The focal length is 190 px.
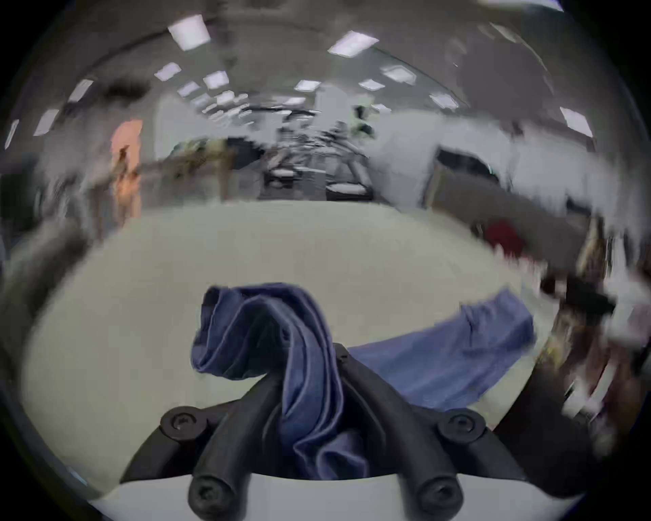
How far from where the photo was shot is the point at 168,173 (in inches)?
170.32

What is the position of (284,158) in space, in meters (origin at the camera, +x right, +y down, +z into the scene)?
(-0.842, -2.082, 3.506)

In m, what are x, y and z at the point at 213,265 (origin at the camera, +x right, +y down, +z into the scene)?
(-0.283, 0.010, 0.434)

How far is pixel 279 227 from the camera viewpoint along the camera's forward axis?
0.68 metres

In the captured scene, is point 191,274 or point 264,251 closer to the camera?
point 191,274

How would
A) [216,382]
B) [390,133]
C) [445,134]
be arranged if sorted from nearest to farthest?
[216,382] < [390,133] < [445,134]

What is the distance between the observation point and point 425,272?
0.49 metres

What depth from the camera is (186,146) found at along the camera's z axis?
14.400 feet

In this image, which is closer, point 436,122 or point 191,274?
point 191,274

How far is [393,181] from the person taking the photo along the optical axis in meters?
3.09

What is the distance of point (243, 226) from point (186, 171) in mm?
6204

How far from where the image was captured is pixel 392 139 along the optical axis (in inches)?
113.59

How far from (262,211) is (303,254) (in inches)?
17.23

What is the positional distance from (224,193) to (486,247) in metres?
1.97

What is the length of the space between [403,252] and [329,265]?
0.27 m

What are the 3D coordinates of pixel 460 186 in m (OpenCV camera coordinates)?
(0.891, -0.496, 1.010)

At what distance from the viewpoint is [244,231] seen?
624 millimetres

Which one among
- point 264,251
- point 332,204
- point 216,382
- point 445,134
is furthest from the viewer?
point 445,134

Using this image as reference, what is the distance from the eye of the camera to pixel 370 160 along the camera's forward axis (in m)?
3.57

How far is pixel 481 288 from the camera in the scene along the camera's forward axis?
439 mm

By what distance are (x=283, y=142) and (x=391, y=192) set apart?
2206 millimetres

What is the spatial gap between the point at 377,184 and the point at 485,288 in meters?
3.47

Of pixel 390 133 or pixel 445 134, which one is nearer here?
pixel 390 133
